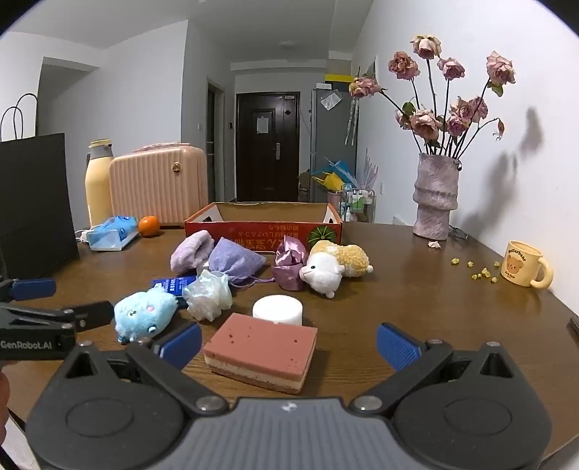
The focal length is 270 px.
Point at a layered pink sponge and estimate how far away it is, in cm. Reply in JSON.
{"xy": [261, 347], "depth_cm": 25.0}
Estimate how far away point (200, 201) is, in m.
0.766
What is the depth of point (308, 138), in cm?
460.4
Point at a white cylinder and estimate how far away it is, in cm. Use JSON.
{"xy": [277, 310], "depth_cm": 31.4}
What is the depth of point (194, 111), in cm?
281.6
